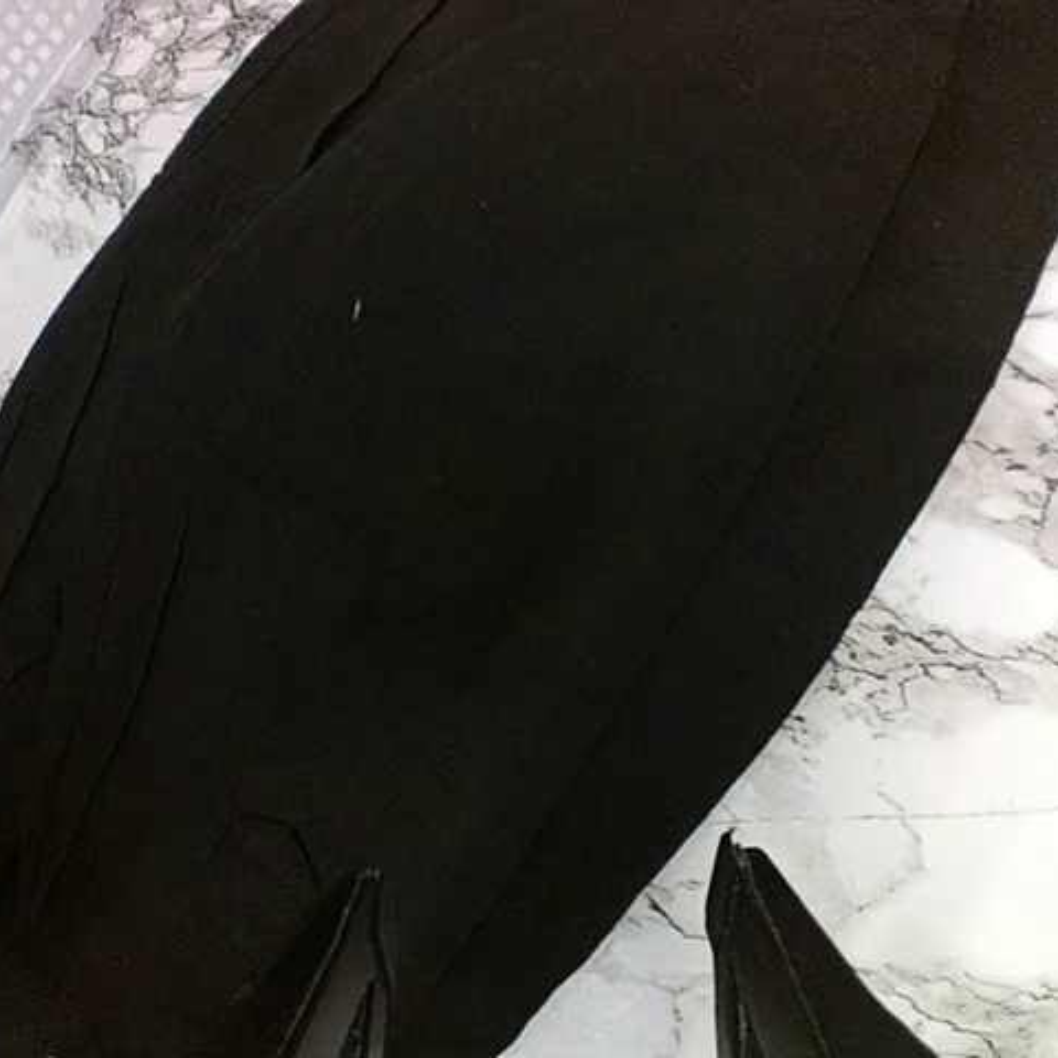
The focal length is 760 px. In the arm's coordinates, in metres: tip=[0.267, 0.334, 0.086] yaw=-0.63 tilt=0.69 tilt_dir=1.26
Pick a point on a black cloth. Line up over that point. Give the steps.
Black cloth: at (477, 439)
Spot straight below the gripper: (610, 816)
Offset right in the picture ≈ -0.030 m
Offset up in the picture ≈ 0.088 m
Picture right, in the arm's axes = (cos(yaw), sin(yaw)) = (cos(-0.63), sin(-0.63)) = (0.808, -0.589)
Picture up, in the arm's axes = (-sin(yaw), cos(yaw)) = (0.589, 0.808)
Move = offset right * picture right + offset up * picture up = -0.030 * (0.808, -0.589) + 0.088 * (0.589, 0.808) = (0.028, 0.089) m
Goal = tip + move = (0.267, 0.334) + (0.028, 0.089) = (0.295, 0.423) m
Distance to move = sqrt(0.028^2 + 0.089^2) = 0.093 m
Lined up before the move (within 0.02 m)? 0.093 >= 0.02, so no
